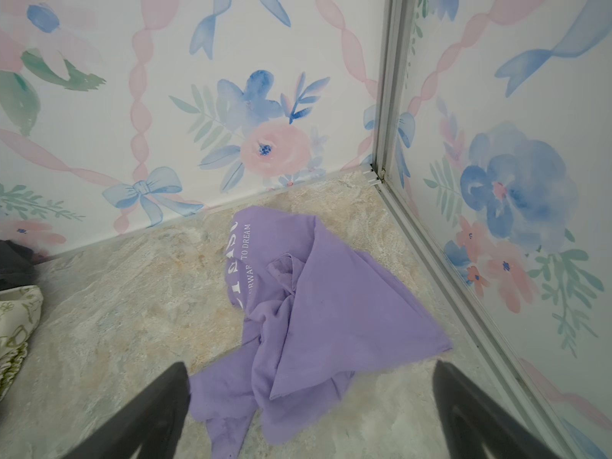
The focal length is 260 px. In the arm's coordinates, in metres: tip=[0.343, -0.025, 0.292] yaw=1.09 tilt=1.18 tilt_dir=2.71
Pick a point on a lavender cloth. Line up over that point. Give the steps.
Lavender cloth: pixel (335, 319)
Spot straight below the gripper: (334, 436)
Offset right in the image ≈ 0.009 m
Offset up in the image ≈ 0.114 m
Image right, in the arm's axes = (cos(yaw), sin(yaw)) = (cos(1.09), sin(1.09)) = (0.462, 0.887)
Image up, in the arm's axes = (-sin(yaw), cos(yaw)) = (-0.887, 0.462)
Move = offset right * image right + offset up * image up = 0.009 * (0.462, 0.887) + 0.114 * (-0.887, 0.462) = (-0.097, 0.061) m
Goal = tip + move = (0.343, -0.025) + (-0.097, 0.061) = (0.246, 0.036) m
Length of the move = sqrt((-0.097)^2 + 0.061^2) = 0.115 m
Lined up before moving (within 0.02 m)? 0.115 >= 0.02, so no
